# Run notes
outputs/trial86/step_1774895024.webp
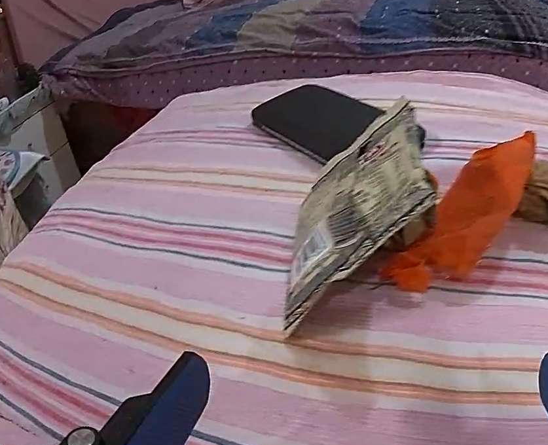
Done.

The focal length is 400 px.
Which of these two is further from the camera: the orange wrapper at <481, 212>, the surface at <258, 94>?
The surface at <258, 94>

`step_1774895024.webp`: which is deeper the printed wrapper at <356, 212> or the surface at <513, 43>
The surface at <513, 43>

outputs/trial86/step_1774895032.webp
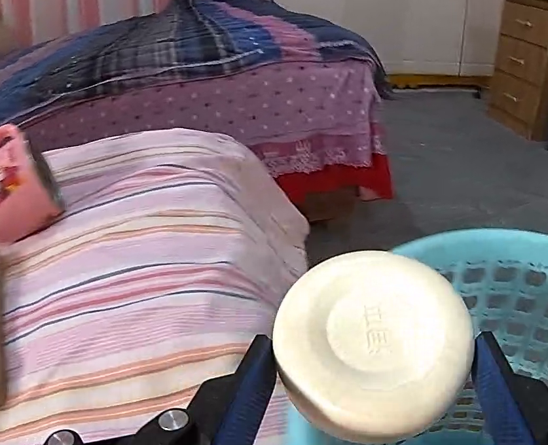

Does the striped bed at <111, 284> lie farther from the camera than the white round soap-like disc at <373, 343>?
Yes

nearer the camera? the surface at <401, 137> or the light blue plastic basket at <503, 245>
The light blue plastic basket at <503, 245>

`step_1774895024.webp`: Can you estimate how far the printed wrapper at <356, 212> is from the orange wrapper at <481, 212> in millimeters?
Roughly 80 mm

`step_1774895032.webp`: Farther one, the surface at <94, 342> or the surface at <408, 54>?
The surface at <408, 54>

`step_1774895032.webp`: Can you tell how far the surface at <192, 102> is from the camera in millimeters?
Roughly 814 mm

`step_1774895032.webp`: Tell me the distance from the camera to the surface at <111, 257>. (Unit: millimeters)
Roughly 249 mm

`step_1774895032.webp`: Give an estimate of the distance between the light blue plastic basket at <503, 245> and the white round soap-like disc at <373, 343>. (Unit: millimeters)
Roughly 178 mm

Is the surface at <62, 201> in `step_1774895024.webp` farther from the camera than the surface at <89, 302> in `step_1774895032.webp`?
Yes

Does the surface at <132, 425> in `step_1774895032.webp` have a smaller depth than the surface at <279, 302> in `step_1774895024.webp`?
Yes

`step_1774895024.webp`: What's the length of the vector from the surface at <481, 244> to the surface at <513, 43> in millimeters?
Roughly 705 mm

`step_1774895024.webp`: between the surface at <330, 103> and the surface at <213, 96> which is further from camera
The surface at <213, 96>

